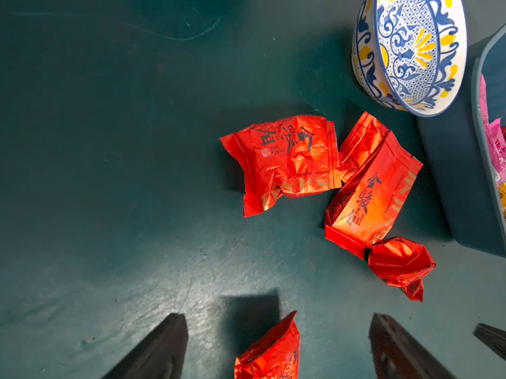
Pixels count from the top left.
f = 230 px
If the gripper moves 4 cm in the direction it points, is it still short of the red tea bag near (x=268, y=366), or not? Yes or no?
No
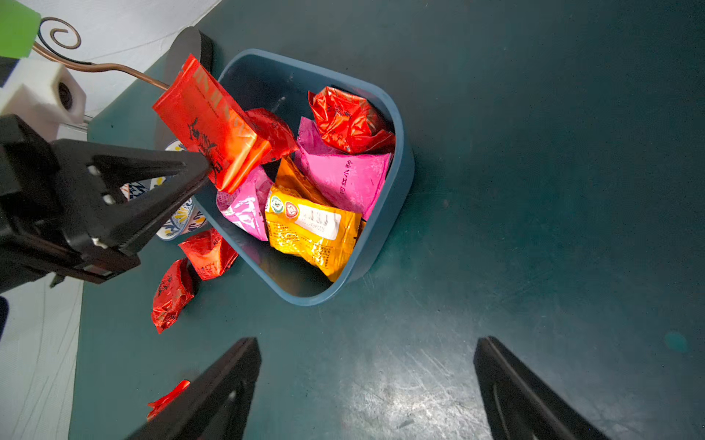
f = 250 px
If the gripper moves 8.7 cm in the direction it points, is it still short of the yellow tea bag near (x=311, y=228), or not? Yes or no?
Yes
